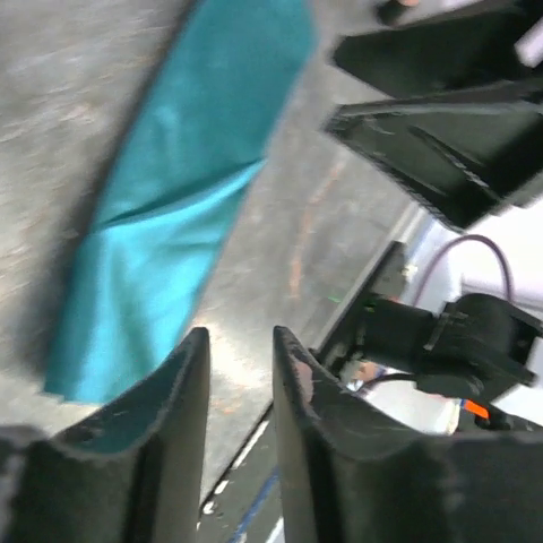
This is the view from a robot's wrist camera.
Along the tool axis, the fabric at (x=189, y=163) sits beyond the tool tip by thirteen centimetres.
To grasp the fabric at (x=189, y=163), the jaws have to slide left.
